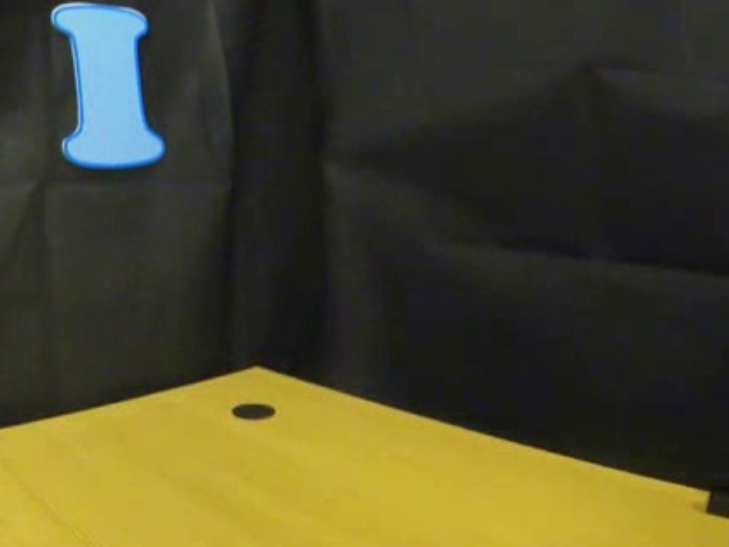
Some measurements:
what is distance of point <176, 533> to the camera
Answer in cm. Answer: Around 35.8 cm.
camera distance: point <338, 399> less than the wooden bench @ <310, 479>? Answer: No
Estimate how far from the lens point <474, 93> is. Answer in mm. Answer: Close to 900 mm.
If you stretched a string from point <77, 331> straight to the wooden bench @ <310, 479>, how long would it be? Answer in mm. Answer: Just about 409 mm.
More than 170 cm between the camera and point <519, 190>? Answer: No
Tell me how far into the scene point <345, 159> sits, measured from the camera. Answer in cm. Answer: 94.5 cm.
